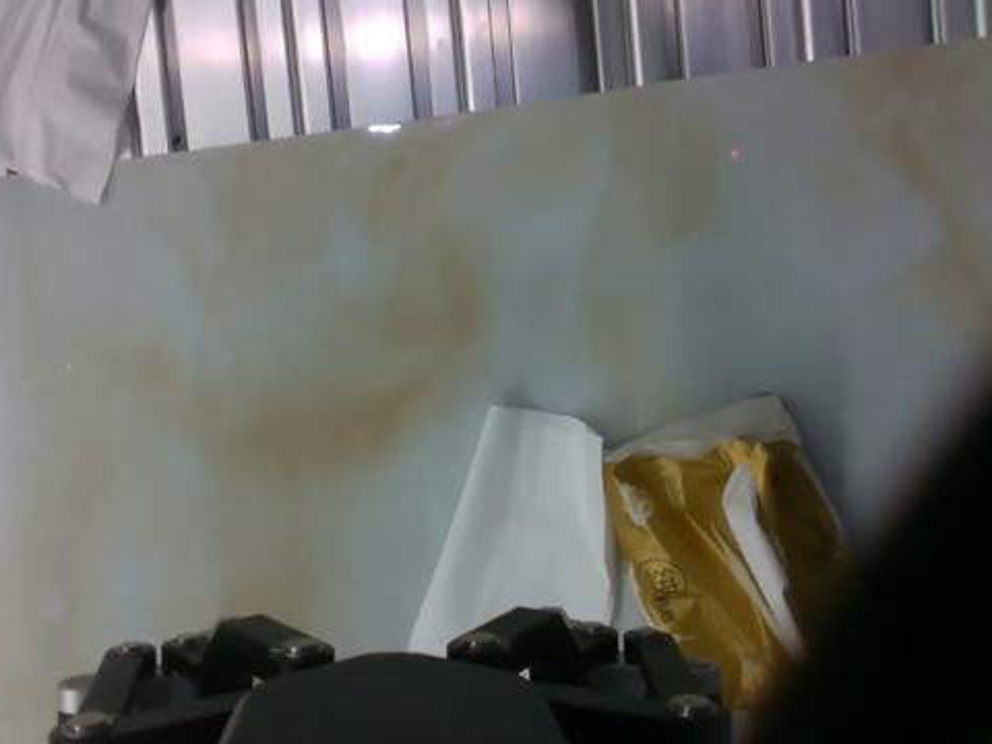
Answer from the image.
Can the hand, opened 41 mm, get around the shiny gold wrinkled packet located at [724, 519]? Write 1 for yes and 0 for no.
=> 0
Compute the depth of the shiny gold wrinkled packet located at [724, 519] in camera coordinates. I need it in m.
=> 0.389
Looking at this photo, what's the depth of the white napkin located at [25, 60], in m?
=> 0.440
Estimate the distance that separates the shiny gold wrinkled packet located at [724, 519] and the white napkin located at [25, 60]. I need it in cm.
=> 37.7
